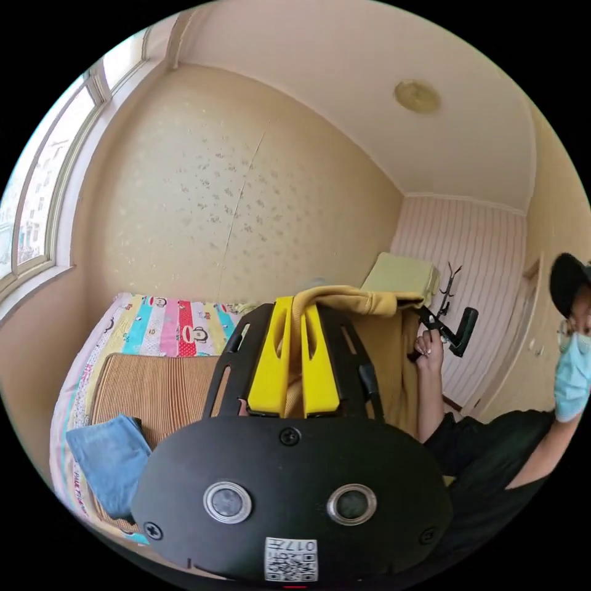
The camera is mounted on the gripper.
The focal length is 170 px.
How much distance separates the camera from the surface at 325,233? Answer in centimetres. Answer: 175.8 cm
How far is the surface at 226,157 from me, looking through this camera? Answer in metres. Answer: 1.023 m
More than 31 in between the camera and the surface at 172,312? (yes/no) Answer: yes
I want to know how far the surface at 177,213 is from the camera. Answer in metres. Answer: 1.019 m
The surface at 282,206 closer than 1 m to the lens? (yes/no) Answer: no
